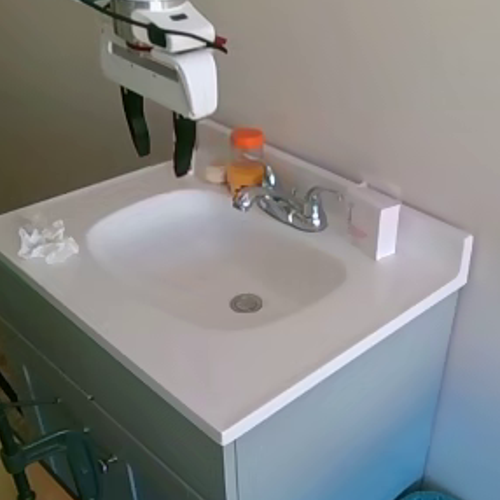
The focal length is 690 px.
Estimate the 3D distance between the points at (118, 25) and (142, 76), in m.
0.069
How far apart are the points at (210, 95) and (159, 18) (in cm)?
9.9
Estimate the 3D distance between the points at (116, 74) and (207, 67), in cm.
16.4
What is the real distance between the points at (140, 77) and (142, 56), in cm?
2.7
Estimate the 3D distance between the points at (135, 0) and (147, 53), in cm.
6.7
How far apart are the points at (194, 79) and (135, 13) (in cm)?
9.7
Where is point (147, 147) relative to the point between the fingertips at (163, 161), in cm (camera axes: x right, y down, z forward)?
-2.7, -2.4, 2.1
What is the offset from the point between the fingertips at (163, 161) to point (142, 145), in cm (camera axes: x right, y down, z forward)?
-3.2, -2.5, 1.3
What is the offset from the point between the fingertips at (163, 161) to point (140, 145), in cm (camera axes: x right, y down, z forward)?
-3.4, -2.4, 1.1
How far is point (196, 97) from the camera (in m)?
0.802
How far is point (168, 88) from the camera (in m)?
0.825
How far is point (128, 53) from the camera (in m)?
0.858
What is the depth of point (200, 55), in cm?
79.2
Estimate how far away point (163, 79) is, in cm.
82.5
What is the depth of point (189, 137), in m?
0.876
